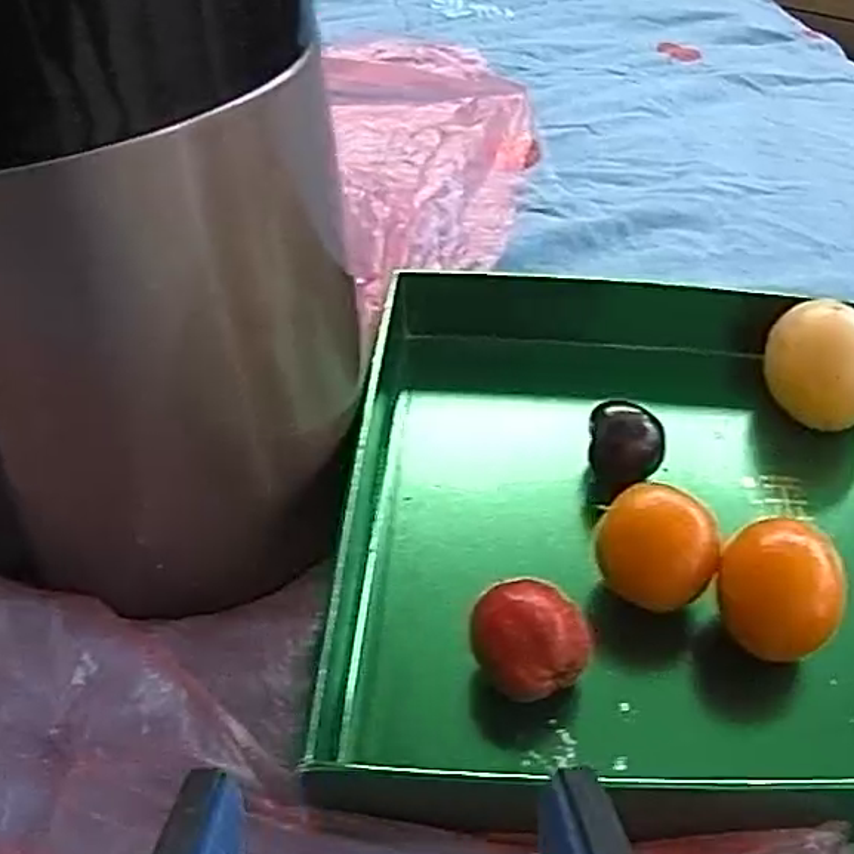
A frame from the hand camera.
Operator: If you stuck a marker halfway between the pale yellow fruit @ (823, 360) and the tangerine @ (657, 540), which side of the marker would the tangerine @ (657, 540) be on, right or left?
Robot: Left
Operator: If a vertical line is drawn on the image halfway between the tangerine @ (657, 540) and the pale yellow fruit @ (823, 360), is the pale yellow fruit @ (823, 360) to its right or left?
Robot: Right
